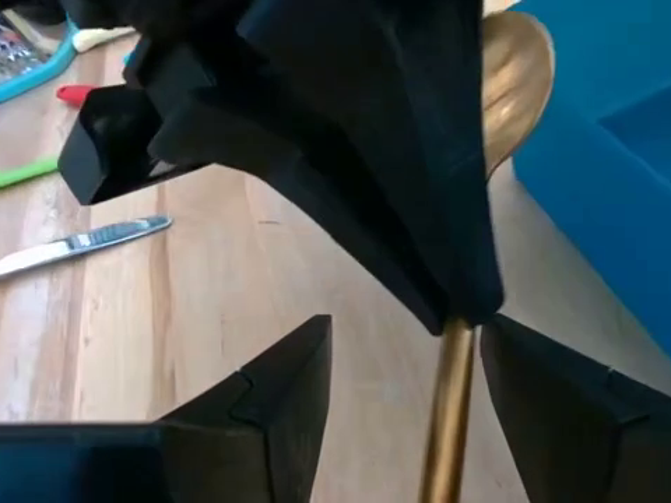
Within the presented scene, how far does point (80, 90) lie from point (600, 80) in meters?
0.362

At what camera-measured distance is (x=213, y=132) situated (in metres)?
0.096

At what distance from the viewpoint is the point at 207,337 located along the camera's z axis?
20.0 cm

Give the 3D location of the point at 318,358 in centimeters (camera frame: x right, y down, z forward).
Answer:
(-0.3, 2.0, 8.6)

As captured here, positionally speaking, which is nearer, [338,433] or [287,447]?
[287,447]

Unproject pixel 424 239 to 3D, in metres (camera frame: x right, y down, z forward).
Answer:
(0.018, -0.002, 0.092)

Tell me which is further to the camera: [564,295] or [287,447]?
[564,295]

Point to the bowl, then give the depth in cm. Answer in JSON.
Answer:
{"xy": [513, 70], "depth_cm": 9.2}

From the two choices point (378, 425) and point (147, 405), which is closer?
point (378, 425)

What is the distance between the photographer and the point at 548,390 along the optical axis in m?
0.073

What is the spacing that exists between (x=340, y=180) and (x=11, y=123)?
38.0 centimetres

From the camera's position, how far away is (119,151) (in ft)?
0.428

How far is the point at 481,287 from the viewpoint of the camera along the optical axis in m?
0.096

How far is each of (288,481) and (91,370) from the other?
0.564 ft

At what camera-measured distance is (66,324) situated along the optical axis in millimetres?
228

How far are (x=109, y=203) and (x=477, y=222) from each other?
0.803ft

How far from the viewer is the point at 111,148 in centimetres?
12.7

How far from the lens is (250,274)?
0.214 metres
